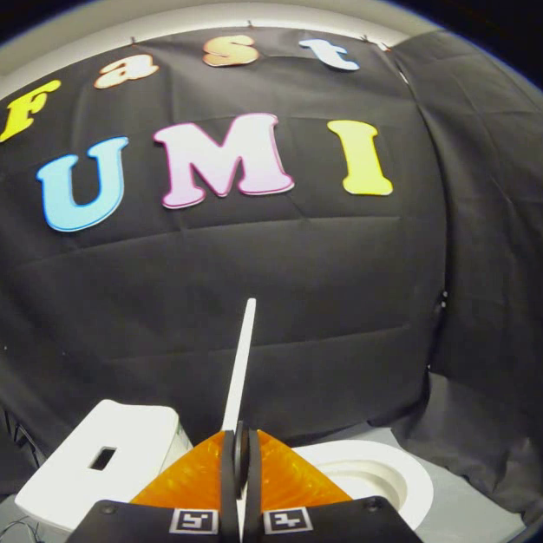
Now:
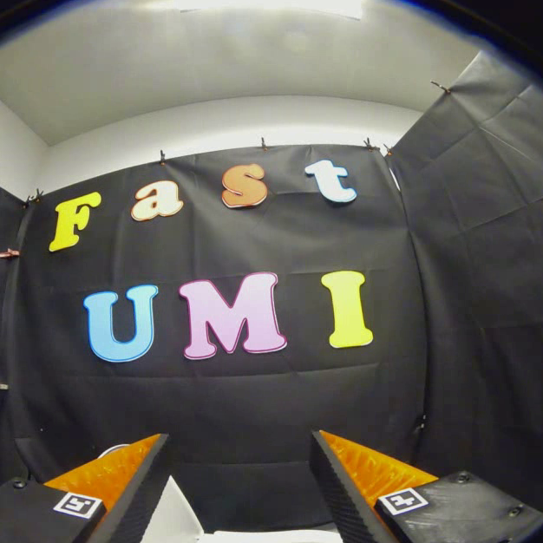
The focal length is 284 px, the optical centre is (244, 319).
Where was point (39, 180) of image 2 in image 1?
out of view
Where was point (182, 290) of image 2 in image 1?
[158, 135]
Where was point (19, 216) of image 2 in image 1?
out of view
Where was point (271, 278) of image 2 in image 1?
[268, 118]
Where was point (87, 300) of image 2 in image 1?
[41, 171]
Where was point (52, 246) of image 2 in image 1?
[2, 137]
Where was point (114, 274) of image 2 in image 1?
[72, 139]
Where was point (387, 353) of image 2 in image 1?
[409, 207]
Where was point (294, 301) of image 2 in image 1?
[298, 141]
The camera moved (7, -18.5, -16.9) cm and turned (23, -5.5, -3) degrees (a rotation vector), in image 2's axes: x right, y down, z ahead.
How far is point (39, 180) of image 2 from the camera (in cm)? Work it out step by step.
Match in image 1: out of view, so can't triangulate
Depth ≈ 144.2 cm
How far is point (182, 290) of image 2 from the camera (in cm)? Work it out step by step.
Match in image 1: (158, 135)
Lens distortion: too large to triangulate
Depth ≈ 98.7 cm
